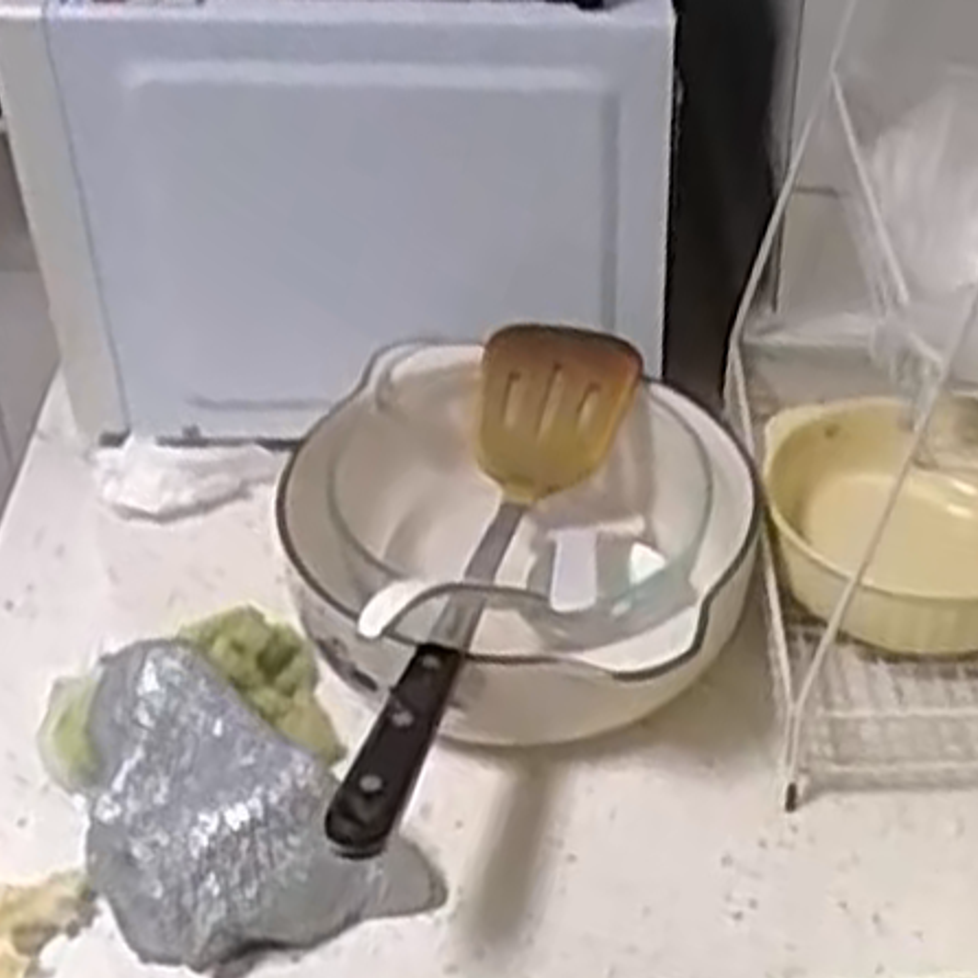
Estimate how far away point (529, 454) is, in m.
0.722
